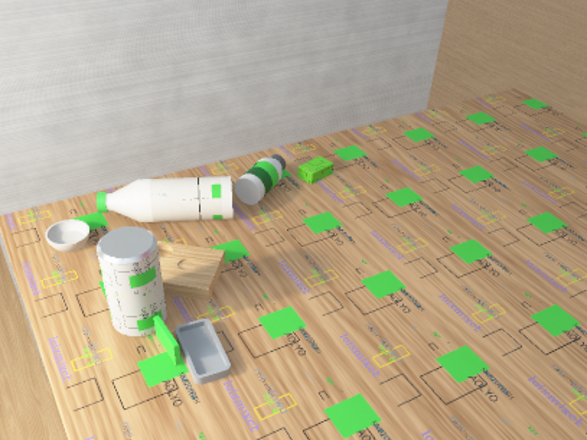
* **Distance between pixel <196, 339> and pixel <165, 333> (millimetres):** 47
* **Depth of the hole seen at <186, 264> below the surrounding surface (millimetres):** 3
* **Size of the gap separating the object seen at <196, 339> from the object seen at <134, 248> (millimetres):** 22
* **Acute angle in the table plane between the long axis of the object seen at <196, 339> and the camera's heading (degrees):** 26
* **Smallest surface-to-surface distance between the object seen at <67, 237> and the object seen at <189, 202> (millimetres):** 25
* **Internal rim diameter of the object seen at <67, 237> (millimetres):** 54
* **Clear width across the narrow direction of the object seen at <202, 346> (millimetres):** 35
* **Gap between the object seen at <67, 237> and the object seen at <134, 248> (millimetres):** 132
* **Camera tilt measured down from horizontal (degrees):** 36
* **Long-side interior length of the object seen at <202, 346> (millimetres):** 78
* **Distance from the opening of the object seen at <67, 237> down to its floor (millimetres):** 14
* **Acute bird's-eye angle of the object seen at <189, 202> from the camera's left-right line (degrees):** 7
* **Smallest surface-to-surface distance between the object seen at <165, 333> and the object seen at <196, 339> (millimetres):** 6
